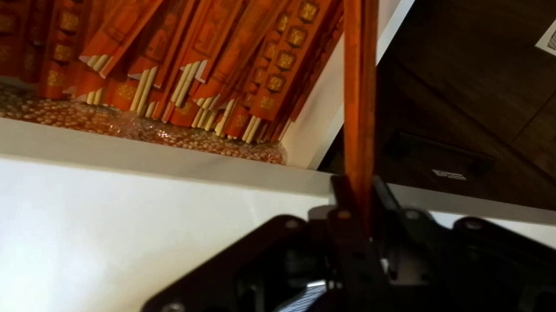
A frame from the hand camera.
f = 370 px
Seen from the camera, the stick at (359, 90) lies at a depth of 14.1 centimeters.
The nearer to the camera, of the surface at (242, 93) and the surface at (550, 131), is the surface at (242, 93).
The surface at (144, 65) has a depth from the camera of 32.2 centimeters.
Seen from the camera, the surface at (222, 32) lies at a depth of 31.3 centimeters.
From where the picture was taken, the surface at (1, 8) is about 26.9 centimeters away.
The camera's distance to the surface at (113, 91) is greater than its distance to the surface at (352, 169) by 18.0 centimeters.
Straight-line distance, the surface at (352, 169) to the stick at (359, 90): 3.3 centimeters.
